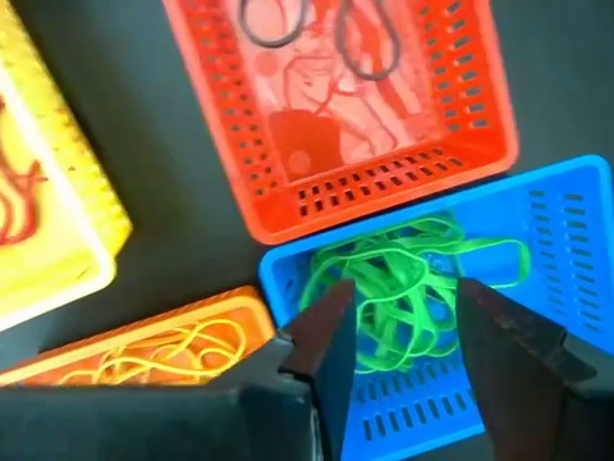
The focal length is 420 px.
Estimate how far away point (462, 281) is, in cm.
10.1
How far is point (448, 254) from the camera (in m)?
0.231
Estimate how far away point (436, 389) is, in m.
0.221
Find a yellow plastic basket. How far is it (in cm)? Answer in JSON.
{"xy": [40, 273], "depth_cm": 20.3}
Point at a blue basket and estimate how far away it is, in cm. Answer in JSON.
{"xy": [546, 206], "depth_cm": 21.7}
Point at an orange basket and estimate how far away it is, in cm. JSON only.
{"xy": [342, 142], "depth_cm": 21.5}
